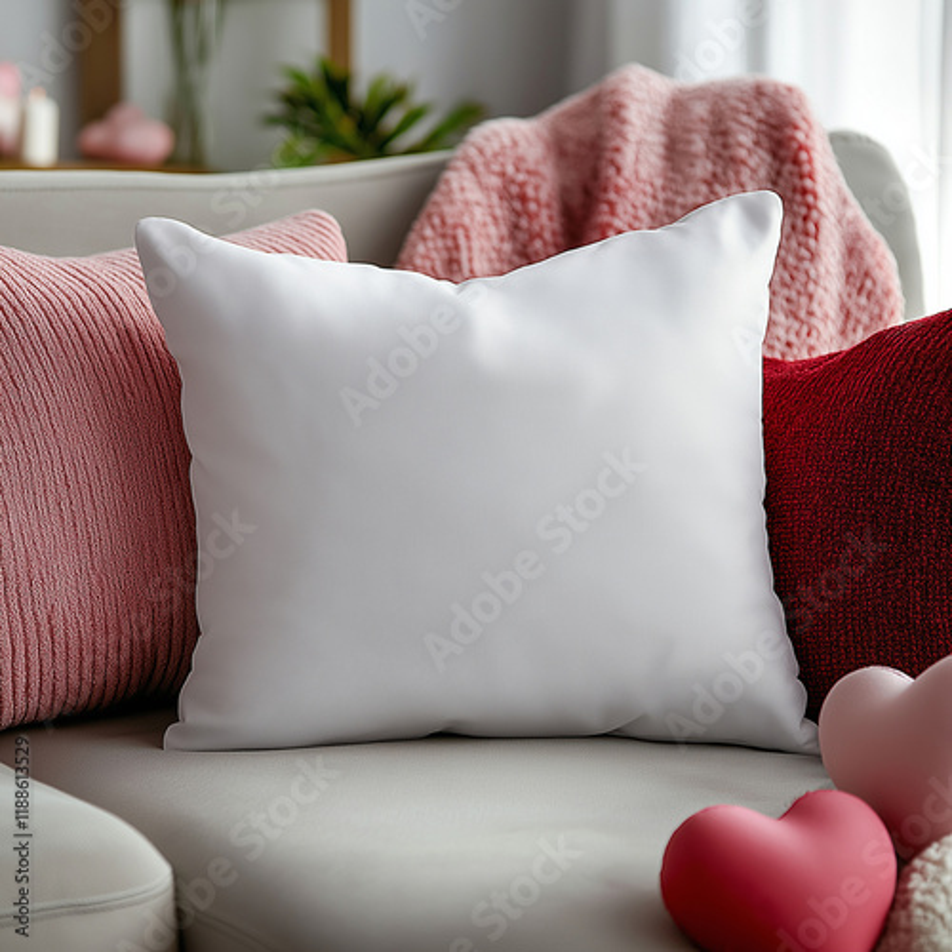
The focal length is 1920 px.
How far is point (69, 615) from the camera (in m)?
1.395
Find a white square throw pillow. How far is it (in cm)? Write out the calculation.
Position in the image: (480, 490)
Edge pixels: (195, 478), (760, 507)
Size in the image = sqrt((760 - 195)^2 + (507 - 478)^2) = 566 px
True size ≈ 40.6 cm
Distance = focal length * true size / size in the image = 1920 * 40.6 / 566 = 137.7 cm
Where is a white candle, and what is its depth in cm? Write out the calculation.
Position in the image: (40, 130)
Edge pixels: (39, 88), (39, 166)
Size in the image = 166 - 88 = 78 px
True size ≈ 9.9 cm
Distance = focal length * true size / size in the image = 1920 * 9.9 / 78 = 243.7 cm
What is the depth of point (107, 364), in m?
1.420
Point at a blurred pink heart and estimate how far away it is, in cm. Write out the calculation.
Position in the image: (128, 138)
Edge pixels: (80, 134), (174, 141)
Size in the image = sqrt((174 - 80)^2 + (141 - 134)^2) = 94 px
True size ≈ 12.4 cm
Distance = focal length * true size / size in the image = 1920 * 12.4 / 94 = 253.3 cm
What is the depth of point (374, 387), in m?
1.376
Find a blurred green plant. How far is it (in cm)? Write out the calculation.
Position in the image: (357, 119)
Edge pixels: (269, 115), (480, 119)
Size in the image = sqrt((480 - 269)^2 + (119 - 115)^2) = 211 px
True size ≈ 28.8 cm
Distance = focal length * true size / size in the image = 1920 * 28.8 / 211 = 262.1 cm
